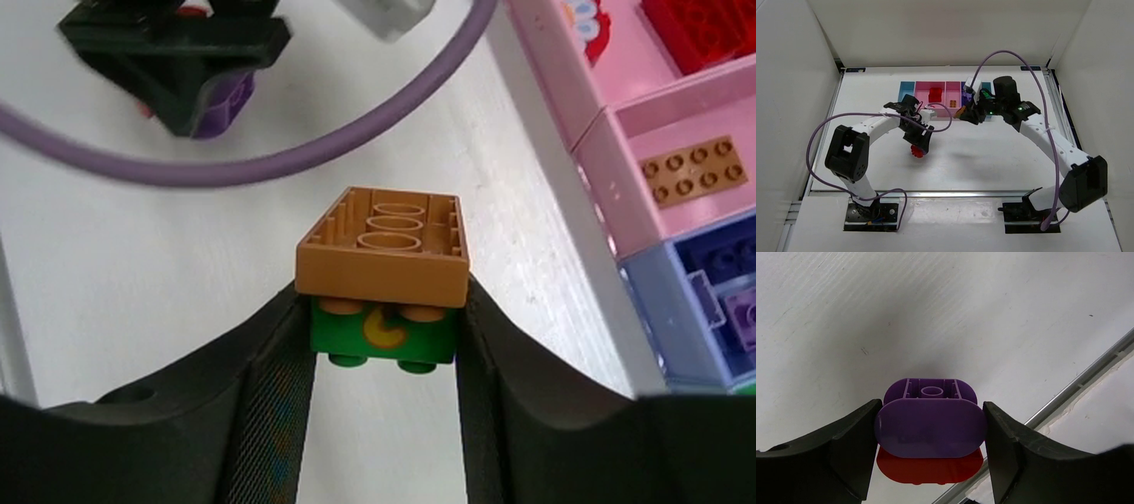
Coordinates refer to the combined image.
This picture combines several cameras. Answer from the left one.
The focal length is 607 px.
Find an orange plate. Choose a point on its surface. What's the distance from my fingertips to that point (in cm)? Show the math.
Where the fingertips would meet: pixel (387, 285), depth ~ 14.9 cm
Orange plate: pixel (694, 168), depth ~ 36.7 cm
Forward = object depth - fingertip depth = 36.7 - 14.9 = 21.8 cm
Right of the fingertips ~ 17.9 cm
Down from the fingertips ~ -4.7 cm
Distance = sqrt(forward**2 + right**2 + down**2) = sqrt(21.8**2 + 17.9**2 + (-4.7)**2) = 28.6 cm
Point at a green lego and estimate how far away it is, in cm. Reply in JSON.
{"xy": [381, 333], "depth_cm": 12.3}
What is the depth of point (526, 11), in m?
0.377
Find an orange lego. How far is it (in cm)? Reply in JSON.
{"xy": [381, 249], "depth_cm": 11.6}
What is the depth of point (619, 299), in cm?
36.4
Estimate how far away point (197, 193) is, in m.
0.382
